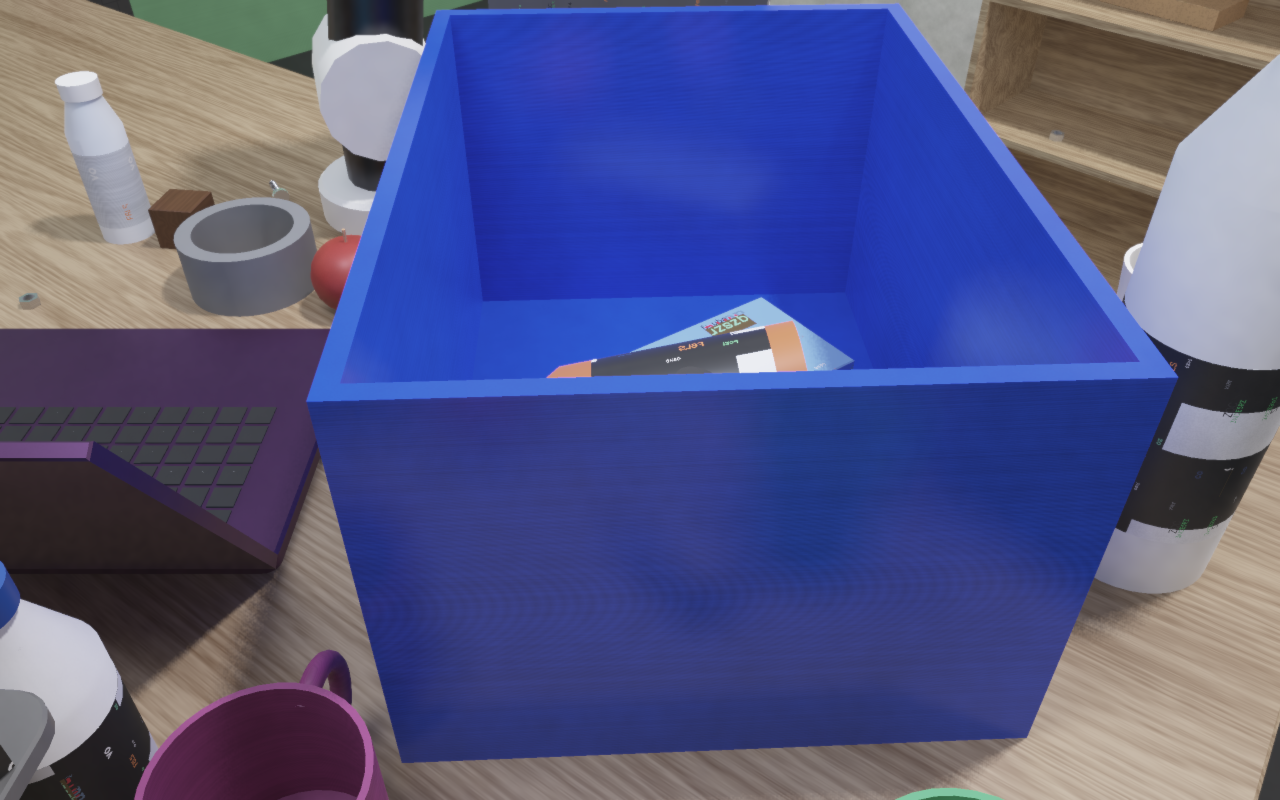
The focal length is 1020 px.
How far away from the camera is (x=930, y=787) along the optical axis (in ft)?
1.55

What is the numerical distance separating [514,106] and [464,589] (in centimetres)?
39.2

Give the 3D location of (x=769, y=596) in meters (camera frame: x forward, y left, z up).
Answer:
(0.418, -0.053, -0.081)

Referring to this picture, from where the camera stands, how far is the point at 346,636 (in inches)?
21.22

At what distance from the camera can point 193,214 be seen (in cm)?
82.9

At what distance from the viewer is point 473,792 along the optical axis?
1.542 feet

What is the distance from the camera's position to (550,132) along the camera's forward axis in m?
0.70

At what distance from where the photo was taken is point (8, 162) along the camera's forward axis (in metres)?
0.98

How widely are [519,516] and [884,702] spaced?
20.3 centimetres

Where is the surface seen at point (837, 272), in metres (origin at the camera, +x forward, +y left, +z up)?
(0.782, -0.152, 0.098)

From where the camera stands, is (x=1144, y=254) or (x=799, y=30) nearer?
(x=1144, y=254)

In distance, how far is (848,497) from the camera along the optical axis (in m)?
0.38

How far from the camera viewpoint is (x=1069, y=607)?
431mm

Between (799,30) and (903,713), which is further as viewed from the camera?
(799,30)

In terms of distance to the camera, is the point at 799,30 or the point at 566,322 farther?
the point at 566,322

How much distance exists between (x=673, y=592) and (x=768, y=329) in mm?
168

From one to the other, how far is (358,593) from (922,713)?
0.26 meters

